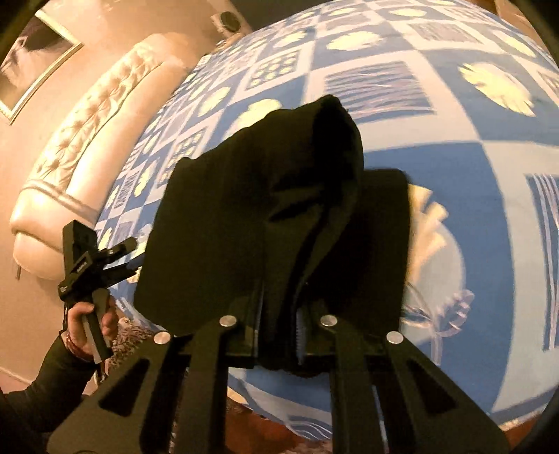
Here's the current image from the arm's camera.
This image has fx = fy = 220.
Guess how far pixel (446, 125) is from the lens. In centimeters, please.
Approximately 16.3cm.
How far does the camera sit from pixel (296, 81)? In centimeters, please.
Roughly 35.5cm.
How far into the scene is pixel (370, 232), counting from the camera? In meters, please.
0.159m, roughly.
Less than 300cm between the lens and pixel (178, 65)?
yes
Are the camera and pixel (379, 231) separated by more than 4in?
yes
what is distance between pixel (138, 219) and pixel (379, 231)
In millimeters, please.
They're about 557mm apart.
